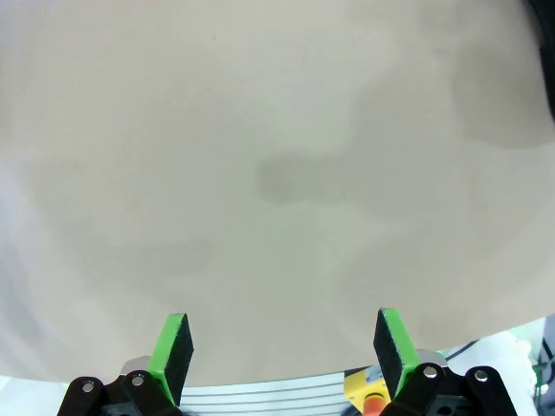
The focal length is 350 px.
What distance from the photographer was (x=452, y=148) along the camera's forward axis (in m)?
0.233

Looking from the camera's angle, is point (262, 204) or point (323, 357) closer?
point (262, 204)

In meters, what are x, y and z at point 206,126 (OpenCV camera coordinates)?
(-0.054, -0.062, 0.255)

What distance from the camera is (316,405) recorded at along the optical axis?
567 mm

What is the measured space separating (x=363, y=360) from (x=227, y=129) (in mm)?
259

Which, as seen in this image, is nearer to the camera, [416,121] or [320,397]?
[416,121]

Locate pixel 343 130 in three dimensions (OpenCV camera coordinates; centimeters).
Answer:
(4.7, -5.6, 24.1)

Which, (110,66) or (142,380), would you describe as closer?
(142,380)

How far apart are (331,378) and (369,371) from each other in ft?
0.288

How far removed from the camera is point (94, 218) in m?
0.306

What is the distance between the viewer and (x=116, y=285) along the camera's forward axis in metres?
0.336

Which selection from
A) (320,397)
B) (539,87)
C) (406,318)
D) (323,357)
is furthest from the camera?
(320,397)

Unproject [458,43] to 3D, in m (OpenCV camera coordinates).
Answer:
(0.127, -0.117, 0.202)

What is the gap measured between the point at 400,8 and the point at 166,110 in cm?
18.8

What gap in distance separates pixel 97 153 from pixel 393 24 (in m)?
0.261

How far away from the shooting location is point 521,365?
0.378m

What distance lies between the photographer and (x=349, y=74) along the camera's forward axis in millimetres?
225

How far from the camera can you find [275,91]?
0.779ft

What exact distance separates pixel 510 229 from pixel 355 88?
0.176 meters

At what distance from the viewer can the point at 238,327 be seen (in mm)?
331

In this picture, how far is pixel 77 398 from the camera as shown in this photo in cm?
7.6

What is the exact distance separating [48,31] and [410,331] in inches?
17.40

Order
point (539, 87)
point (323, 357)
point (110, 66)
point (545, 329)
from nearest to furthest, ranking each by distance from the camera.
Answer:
point (539, 87) → point (110, 66) → point (323, 357) → point (545, 329)
